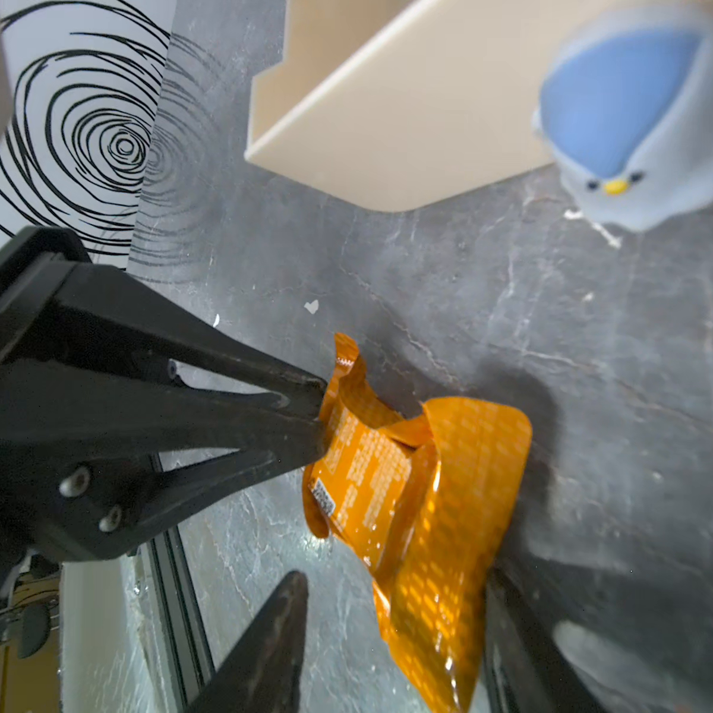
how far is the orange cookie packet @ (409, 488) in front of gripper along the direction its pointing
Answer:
Looks like 1.0 cm.
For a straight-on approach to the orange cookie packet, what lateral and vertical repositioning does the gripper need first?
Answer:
0.3 cm right and 1.8 cm up, then it's aligned.
